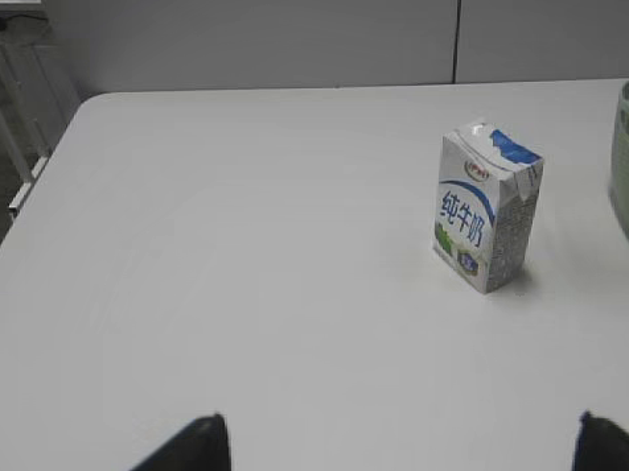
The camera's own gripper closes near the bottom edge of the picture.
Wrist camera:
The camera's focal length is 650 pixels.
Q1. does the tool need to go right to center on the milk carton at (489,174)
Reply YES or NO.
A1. YES

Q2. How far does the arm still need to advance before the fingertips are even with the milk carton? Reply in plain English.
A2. Counting only the direction the gripper points, the milk carton is ahead of the jaw tips by 32.6 cm.

